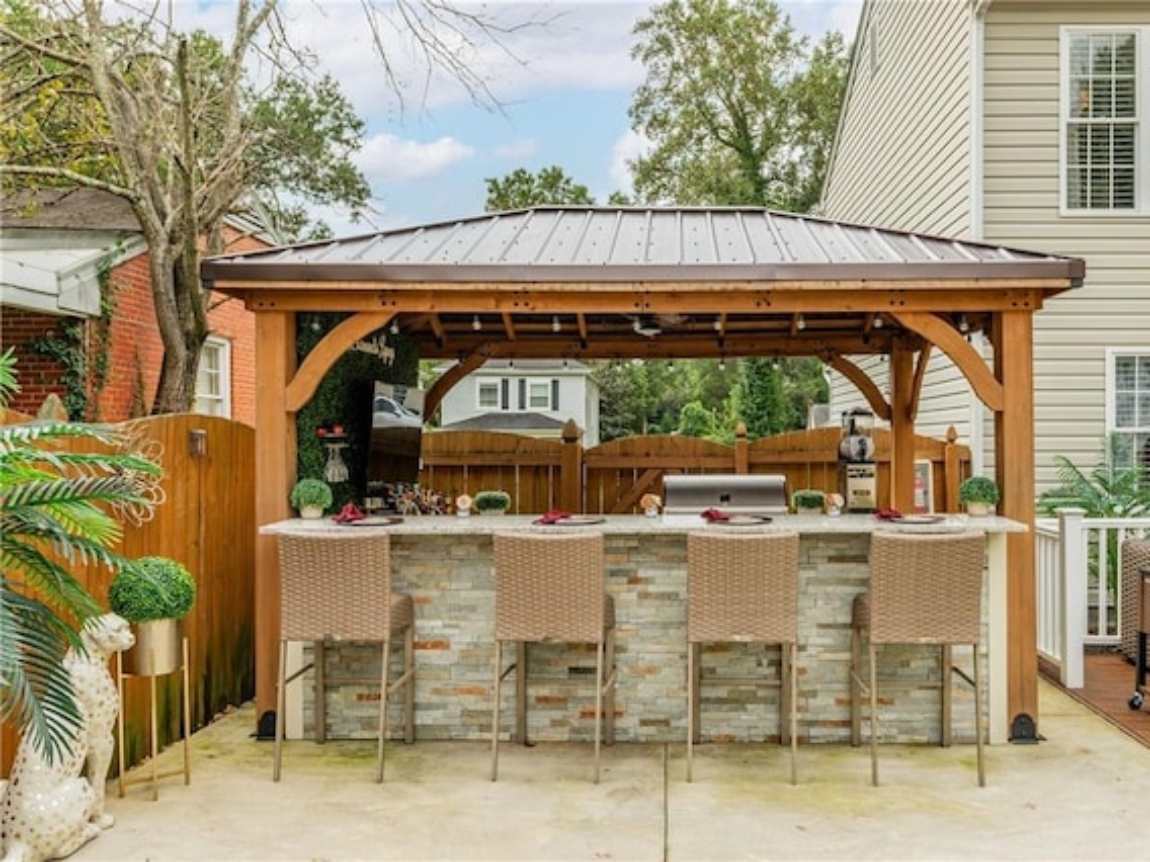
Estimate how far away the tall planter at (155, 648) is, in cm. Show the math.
Endpoints: (119, 658), (183, 658)
Physical size: about 27.9 cm
Size in the image = 183 - 119 = 64 px
Focal length: about 960 px
Depth = focal length * physical size / size in the image = 960 * 27.9 / 64 = 418.5 cm
